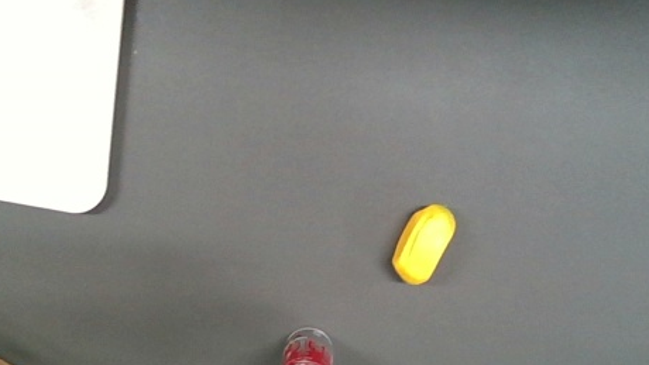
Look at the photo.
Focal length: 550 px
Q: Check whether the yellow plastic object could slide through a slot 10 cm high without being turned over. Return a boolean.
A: true
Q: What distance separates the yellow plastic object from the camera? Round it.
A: 52 cm
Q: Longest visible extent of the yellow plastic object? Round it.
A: 8 cm
